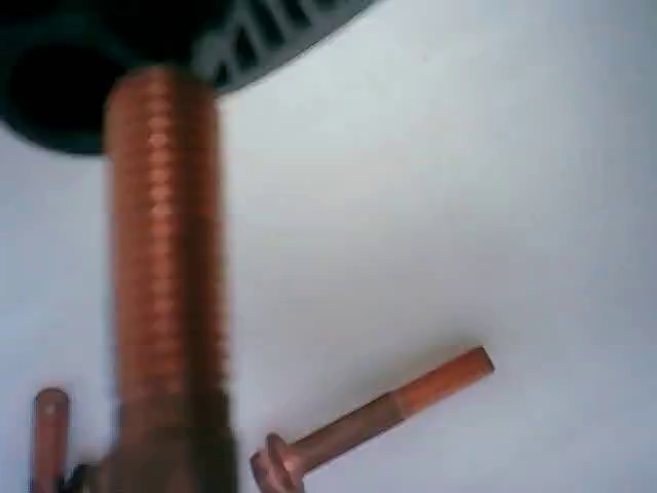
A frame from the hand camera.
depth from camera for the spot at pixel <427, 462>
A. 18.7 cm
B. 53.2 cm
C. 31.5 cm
A.
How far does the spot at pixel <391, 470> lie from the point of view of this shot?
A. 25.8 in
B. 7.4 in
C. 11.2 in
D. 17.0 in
B.
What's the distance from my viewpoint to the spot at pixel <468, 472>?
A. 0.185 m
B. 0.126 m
A.
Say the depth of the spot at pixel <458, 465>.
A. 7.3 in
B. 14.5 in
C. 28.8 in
A.
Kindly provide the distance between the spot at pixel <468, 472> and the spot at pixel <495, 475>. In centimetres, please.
1.1 cm
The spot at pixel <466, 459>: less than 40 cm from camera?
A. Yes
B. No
A.
